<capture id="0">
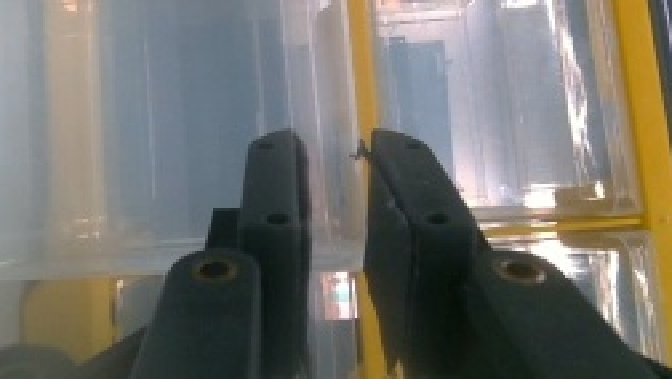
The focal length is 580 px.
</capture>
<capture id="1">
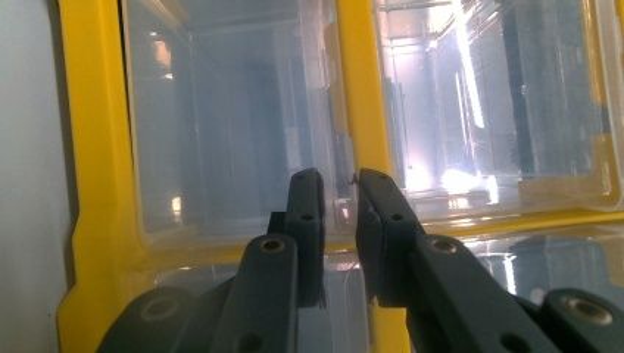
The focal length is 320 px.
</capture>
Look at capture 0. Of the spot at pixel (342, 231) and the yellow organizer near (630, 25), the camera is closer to the spot at pixel (342, 231).
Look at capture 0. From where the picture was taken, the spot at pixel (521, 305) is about 7 cm away.
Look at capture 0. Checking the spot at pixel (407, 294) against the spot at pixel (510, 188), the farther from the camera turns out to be the spot at pixel (510, 188).
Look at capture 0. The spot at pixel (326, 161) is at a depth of 9 cm.
